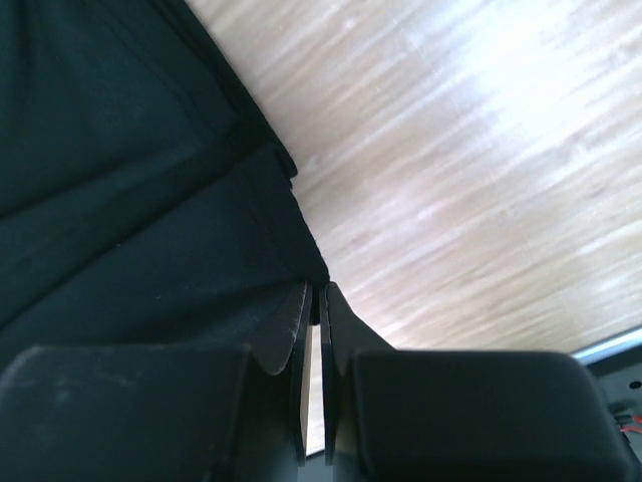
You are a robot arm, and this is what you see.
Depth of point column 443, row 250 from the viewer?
20.0 cm from the camera.
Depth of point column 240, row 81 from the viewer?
16.9 cm from the camera.
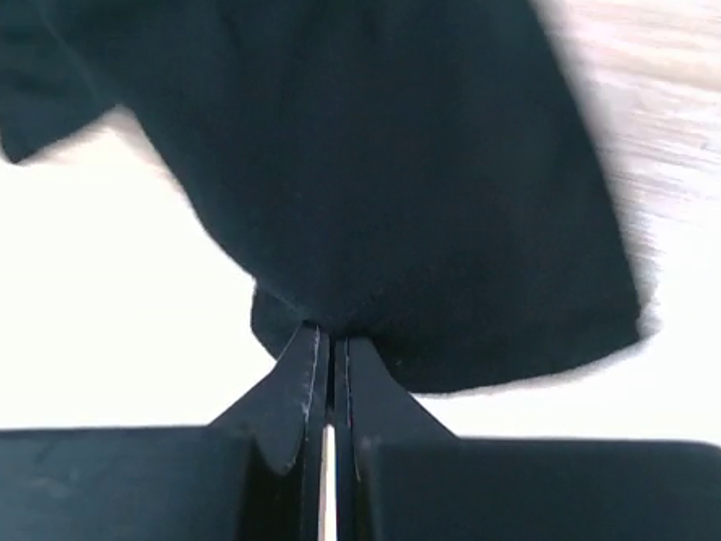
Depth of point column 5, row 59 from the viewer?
31.8 cm from the camera.
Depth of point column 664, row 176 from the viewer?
24.3 cm from the camera.
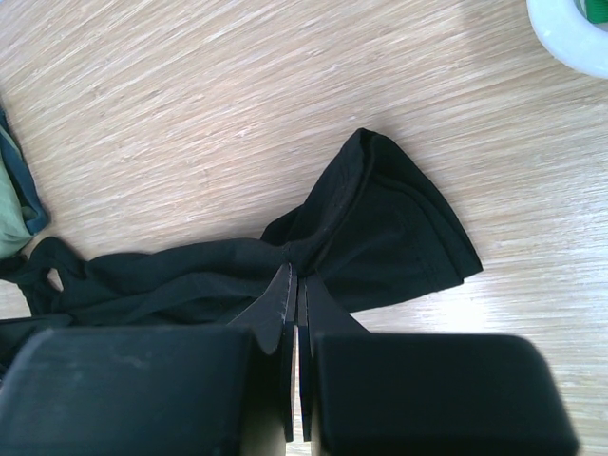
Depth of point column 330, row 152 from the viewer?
29.4 cm from the camera.
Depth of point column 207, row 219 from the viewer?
36.0 cm from the camera.
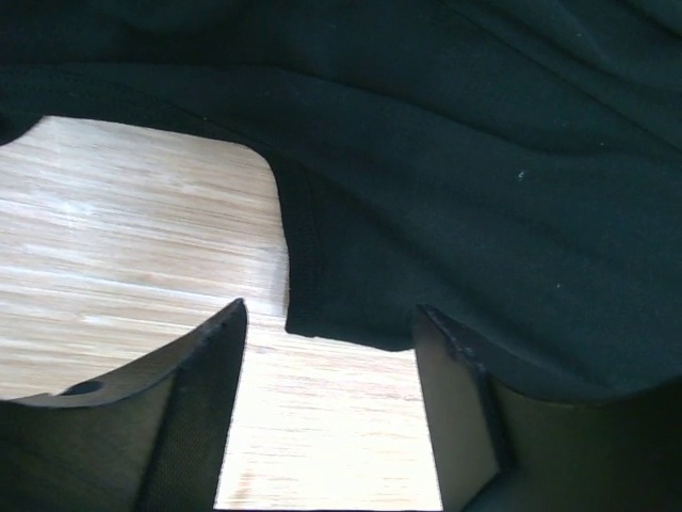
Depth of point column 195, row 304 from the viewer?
19.2 cm from the camera.
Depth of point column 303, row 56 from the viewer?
15.7 cm from the camera.
